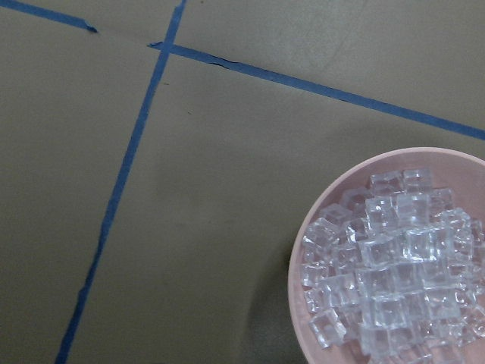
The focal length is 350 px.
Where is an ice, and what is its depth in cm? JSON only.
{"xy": [388, 183], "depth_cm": 29.5}
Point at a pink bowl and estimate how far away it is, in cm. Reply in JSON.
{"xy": [458, 171], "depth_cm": 27.7}
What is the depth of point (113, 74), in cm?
35.9
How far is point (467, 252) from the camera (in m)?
0.294
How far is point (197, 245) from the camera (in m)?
0.344
